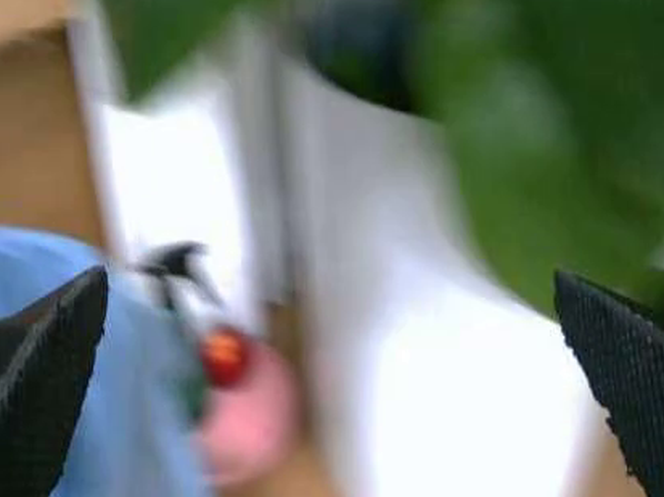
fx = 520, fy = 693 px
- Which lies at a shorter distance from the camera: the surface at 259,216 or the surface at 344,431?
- That's the surface at 344,431.
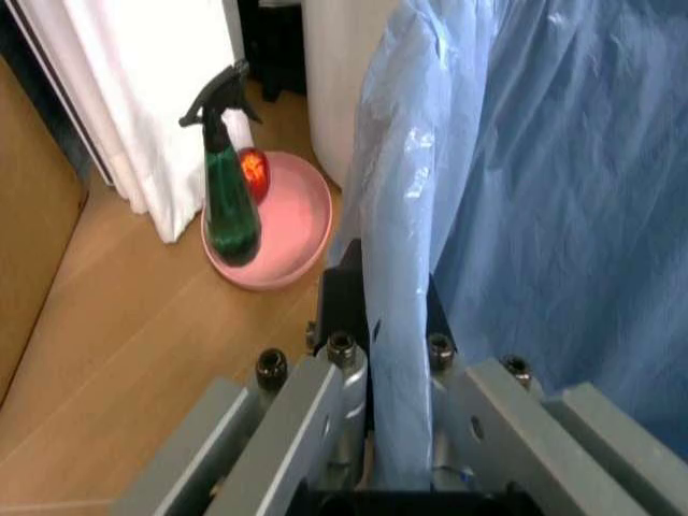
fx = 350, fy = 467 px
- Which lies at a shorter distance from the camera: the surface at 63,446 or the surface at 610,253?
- That's the surface at 610,253.
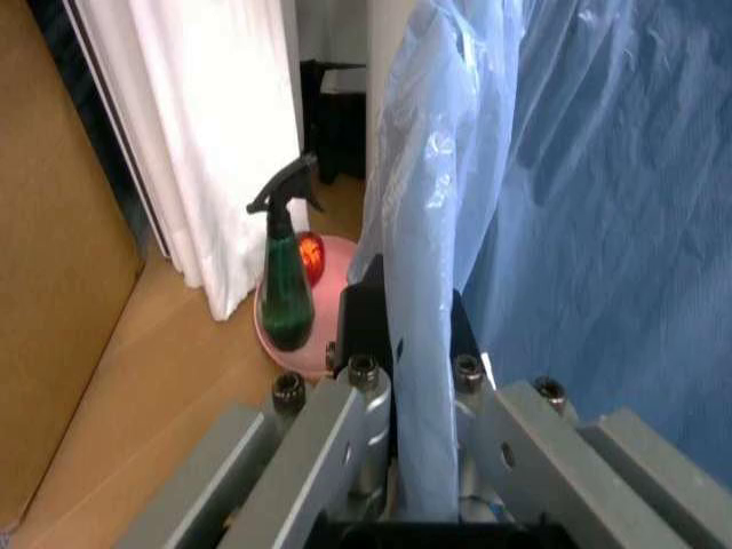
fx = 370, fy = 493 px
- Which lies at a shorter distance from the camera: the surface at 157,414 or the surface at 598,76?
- That's the surface at 598,76.
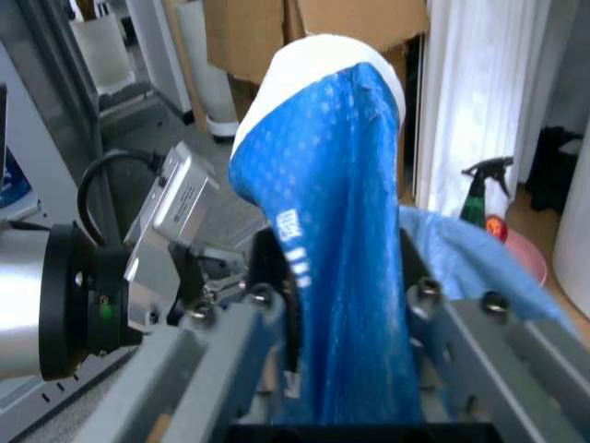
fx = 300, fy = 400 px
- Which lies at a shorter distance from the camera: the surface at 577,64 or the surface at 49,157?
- That's the surface at 49,157.
